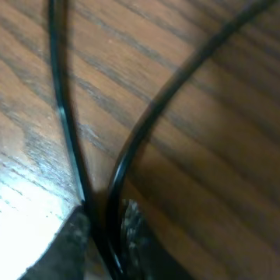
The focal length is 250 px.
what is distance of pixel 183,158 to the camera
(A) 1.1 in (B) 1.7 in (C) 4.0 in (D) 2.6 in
(C) 4.0 in
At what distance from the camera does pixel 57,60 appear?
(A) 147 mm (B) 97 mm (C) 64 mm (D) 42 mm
(B) 97 mm
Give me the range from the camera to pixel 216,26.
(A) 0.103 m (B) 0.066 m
(A) 0.103 m
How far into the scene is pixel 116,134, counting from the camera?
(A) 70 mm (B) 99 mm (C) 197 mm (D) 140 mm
(B) 99 mm
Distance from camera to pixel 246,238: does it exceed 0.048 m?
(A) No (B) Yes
(B) Yes
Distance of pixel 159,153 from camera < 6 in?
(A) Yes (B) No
(A) Yes
